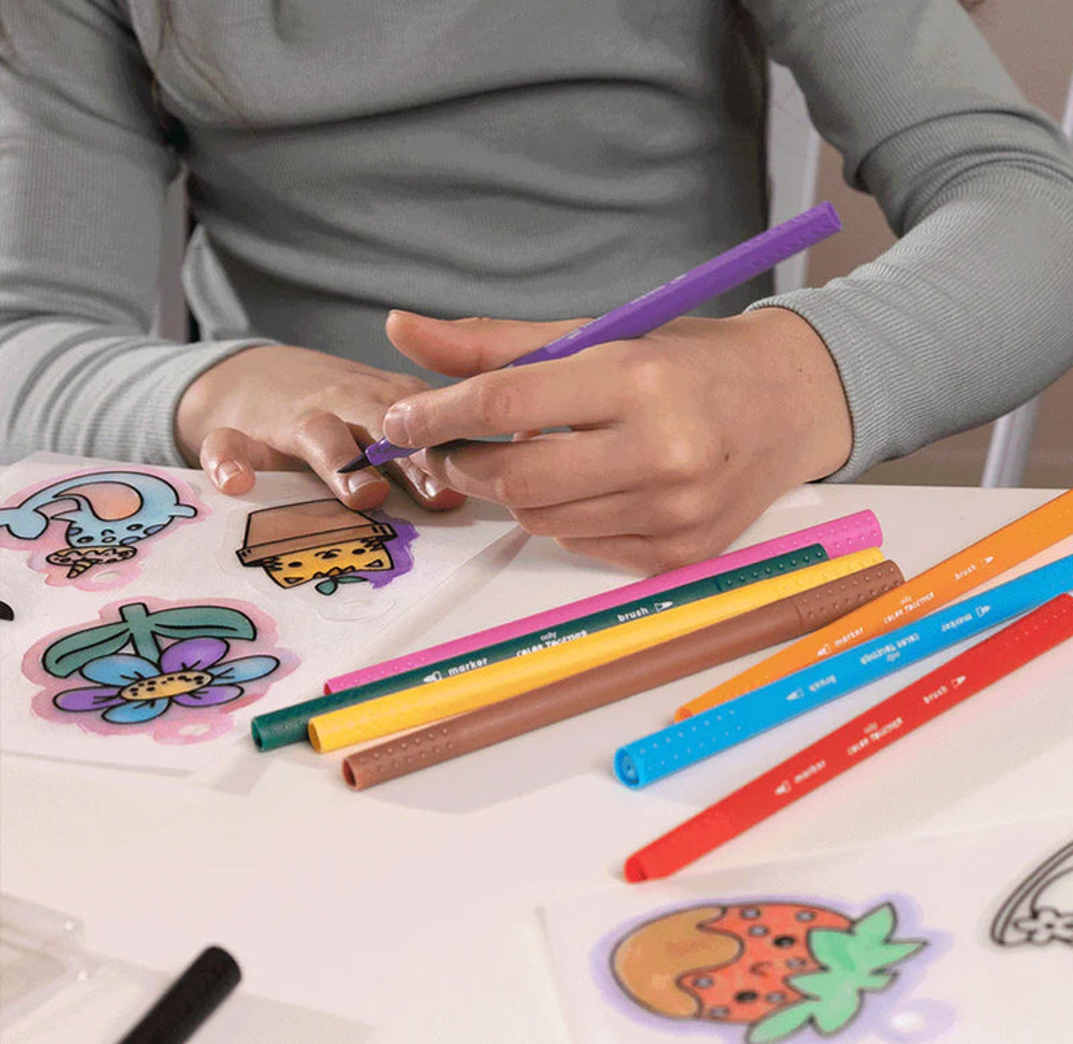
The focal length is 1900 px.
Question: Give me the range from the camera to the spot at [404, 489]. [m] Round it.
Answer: 0.61 m.

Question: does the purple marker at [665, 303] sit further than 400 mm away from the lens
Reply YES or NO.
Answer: YES

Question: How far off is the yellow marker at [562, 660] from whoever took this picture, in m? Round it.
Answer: Its depth is about 0.50 m.

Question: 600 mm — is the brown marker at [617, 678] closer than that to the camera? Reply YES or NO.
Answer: YES

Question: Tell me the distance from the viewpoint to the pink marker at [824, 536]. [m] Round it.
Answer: Roughly 0.56 m.

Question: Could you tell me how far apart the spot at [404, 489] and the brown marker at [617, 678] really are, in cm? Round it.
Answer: Looks like 15 cm.

